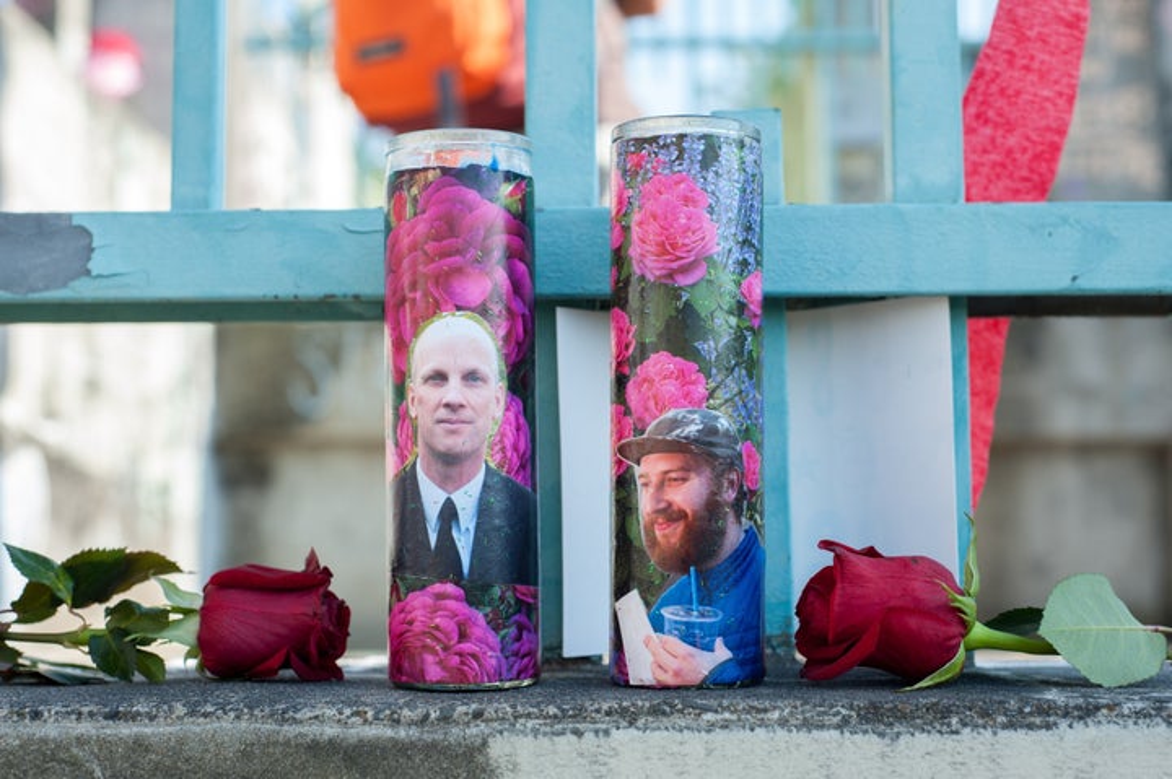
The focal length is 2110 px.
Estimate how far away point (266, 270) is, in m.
0.858
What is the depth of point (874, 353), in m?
0.860
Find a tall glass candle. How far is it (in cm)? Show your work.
Position in the image: (684, 404)
Opposite edges: (684, 121), (689, 682)
Apparent span = sqrt((689 - 684)^2 + (682 - 121)^2) = 561 px
True span ≈ 20.5 cm
Distance from the camera = focal length * true span / apparent span = 2110 * 20.5 / 561 = 77.1 cm
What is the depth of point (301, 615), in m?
0.779
